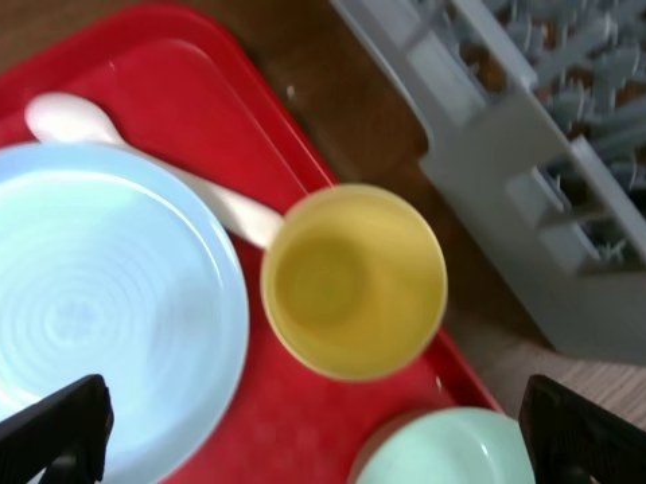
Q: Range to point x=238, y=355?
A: about 223 millimeters
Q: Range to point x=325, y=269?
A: about 246 millimeters
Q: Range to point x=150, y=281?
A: about 235 millimeters
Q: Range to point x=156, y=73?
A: about 252 millimeters
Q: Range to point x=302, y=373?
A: about 247 millimeters
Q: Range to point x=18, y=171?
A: about 225 millimeters
